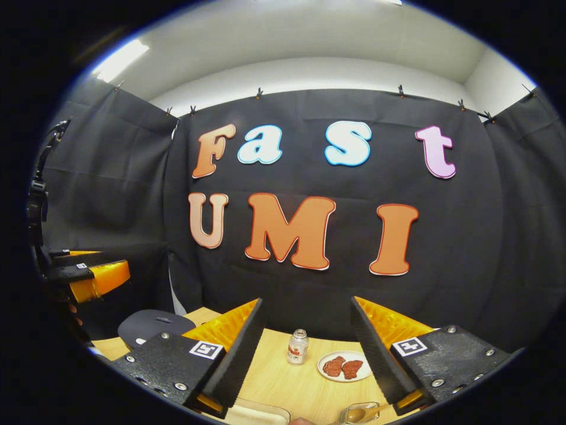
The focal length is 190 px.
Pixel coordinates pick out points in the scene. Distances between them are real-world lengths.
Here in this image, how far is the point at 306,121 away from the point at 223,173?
47.9 centimetres

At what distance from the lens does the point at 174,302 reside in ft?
3.28

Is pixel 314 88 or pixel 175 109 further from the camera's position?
pixel 175 109

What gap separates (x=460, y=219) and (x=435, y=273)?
0.861 ft

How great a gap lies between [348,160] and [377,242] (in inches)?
14.51

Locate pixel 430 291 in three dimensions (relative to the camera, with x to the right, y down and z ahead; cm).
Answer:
(56.9, 35.5, 51.2)

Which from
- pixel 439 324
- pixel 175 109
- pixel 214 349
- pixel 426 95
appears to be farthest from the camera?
pixel 175 109

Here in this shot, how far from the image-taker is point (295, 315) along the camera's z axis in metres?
0.70

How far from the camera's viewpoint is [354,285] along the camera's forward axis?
629 millimetres

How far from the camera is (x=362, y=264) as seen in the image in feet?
2.05

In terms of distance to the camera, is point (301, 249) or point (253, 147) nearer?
point (301, 249)

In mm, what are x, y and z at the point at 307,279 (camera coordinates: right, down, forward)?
(92, 299, 694)

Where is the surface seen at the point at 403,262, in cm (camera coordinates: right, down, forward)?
(44.2, 21.1, 57.2)

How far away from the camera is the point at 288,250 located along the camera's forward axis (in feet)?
2.38

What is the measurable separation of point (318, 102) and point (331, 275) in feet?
2.85

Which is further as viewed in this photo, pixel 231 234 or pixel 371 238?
pixel 231 234

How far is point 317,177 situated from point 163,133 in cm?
104.7

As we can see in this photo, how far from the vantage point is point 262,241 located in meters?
0.77

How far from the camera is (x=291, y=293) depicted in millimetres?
713

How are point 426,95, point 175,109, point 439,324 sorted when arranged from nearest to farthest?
1. point 439,324
2. point 426,95
3. point 175,109

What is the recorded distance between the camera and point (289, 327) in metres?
0.71

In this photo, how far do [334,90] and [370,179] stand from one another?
1.814 feet

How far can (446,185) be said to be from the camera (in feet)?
1.73
